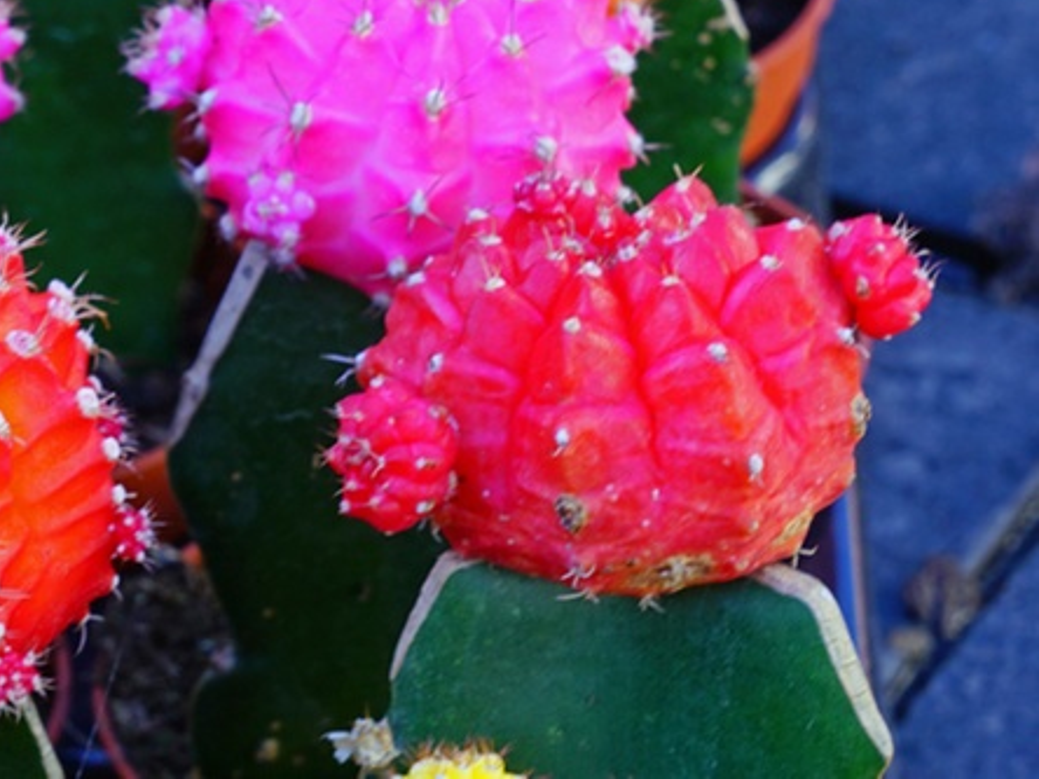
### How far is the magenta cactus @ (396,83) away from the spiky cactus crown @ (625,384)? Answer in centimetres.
Around 4.4 centimetres.

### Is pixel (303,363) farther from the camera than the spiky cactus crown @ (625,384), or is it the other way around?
Pixel (303,363).

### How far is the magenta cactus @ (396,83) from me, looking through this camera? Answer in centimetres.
Around 33.2 centimetres.

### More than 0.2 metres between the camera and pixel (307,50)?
Yep.

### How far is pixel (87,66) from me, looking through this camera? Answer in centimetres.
Around 42.7 centimetres.

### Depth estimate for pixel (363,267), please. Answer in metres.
Around 0.340 metres.

